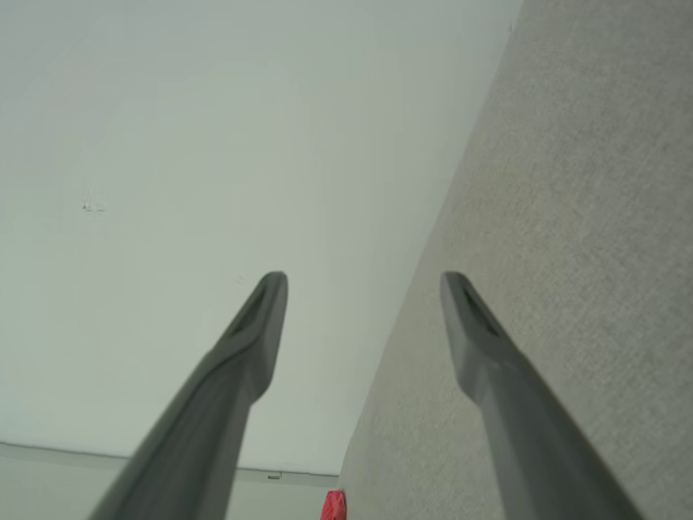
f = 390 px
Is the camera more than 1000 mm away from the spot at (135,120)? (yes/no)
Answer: no
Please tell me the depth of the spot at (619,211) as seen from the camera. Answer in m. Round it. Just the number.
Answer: 0.17
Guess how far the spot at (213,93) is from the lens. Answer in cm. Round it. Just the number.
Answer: 56
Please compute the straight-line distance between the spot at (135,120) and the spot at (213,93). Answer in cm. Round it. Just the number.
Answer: 13
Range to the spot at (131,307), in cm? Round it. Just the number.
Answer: 77
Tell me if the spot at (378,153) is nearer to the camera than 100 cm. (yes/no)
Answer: yes
